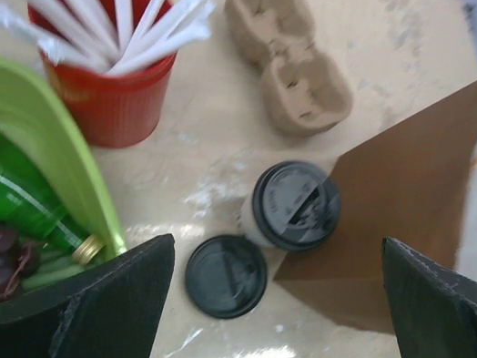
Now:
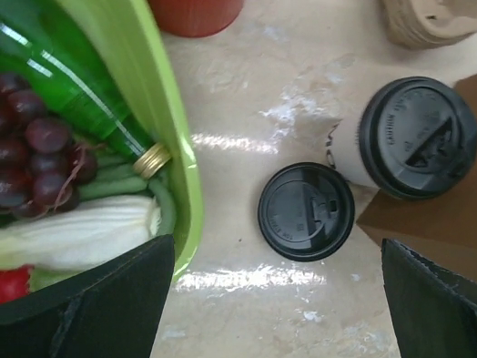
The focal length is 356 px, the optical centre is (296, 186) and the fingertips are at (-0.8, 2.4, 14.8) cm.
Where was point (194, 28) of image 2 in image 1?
[120, 140]
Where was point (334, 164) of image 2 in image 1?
[244, 233]
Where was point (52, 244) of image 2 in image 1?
out of view
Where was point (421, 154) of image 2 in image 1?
[300, 215]
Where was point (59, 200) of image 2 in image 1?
[8, 289]
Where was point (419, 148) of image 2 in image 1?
[297, 211]
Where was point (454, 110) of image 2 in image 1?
[318, 181]
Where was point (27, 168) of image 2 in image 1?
out of view
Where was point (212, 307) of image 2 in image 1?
out of view
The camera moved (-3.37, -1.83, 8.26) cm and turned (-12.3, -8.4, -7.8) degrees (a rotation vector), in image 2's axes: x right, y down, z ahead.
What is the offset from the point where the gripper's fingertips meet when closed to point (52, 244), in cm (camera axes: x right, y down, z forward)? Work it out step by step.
Match in image 1: out of view, so can't triangulate
Estimated depth ≈ 22.5 cm
Right of the camera ≈ -15.6 cm
Down from the camera ≈ 3.7 cm
Offset = (right, down, depth) − fingertips = (-15.6, 3.7, 22.5) − (-0.8, 2.4, 14.8) = (-14.8, 1.3, 7.7) cm
Would the fingertips close on that exact spot? no
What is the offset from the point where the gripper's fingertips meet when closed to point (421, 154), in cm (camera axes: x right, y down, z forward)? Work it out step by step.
Match in image 1: (300, 215)
Lens distortion: small
With the camera's turn undone = (300, 215) rotated by (12.3, 8.4, 7.8) degrees = (354, 142)
Shift in x = 354 − 421 = -67 px
Pixels from centre = 354 − 296 = 58 px
Depth = (focal length × move right − pixels from centre × move ahead) ÷ shift = (356 × (-3.37) − 58 × 8.26) ÷ (-67) = (-1199.72 − 479.08) ÷ (-67) = -1678.8 ÷ (-67) = 25.1 cm
Right of the camera = (x − centre x) × depth ÷ focal length = (421 − 296) × 25.1 ÷ 356 = 8.8 cm
Down from the camera = (y − centre y) × depth ÷ focal length = (154 − 186) × 25.1 ÷ 356 = -2.3 cm
Offset = (right, down, depth) − fingertips = (8.8, -2.3, 25.1) − (-0.8, 2.4, 14.8) = (9.6, -4.7, 10.3) cm
Would the fingertips close on that exact spot? no
